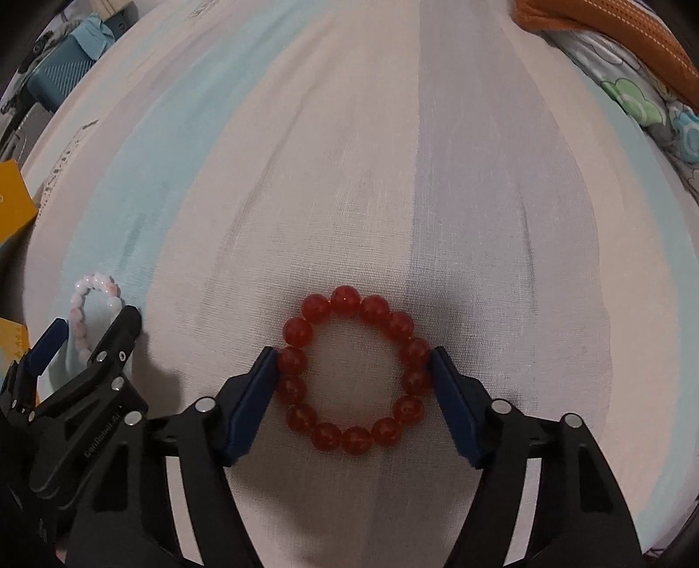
Give the depth of point (423,394) relative to the camera. Use m. A rough figure will do.
Its depth is about 0.11 m.

Distance from the bed near (481,175) to point (523,379) (m)? A rough figure will do.
Straight line: 0.12 m.

Which is further off, point (559,166) or point (523,379)?
The more distant is point (559,166).

Between point (423,327) and point (561,273), how far is it (m)? A rough figure will do.
I get 0.10 m.

